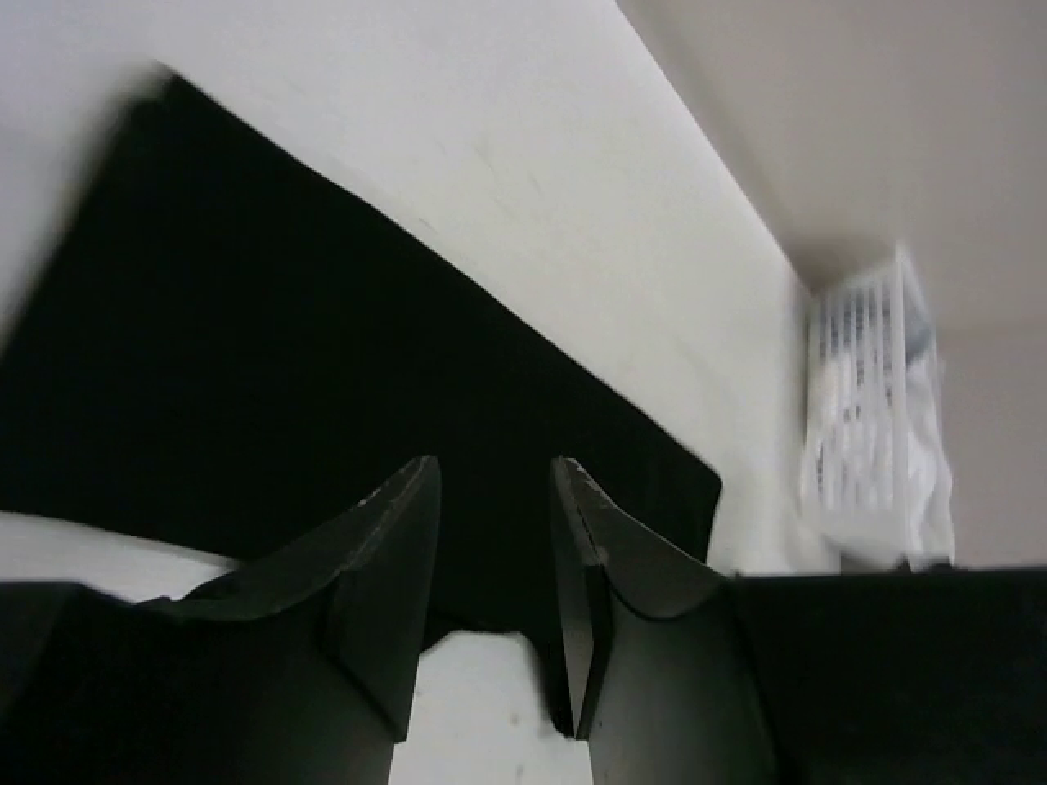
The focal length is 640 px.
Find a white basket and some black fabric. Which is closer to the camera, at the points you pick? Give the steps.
White basket: pixel (867, 502), depth: about 62.3 cm
Black fabric: pixel (238, 347), depth: about 22.9 cm
Depths: 22.9 < 62.3
Answer: black fabric
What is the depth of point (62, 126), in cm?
19.7
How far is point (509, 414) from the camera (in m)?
0.336
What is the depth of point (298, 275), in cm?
25.1
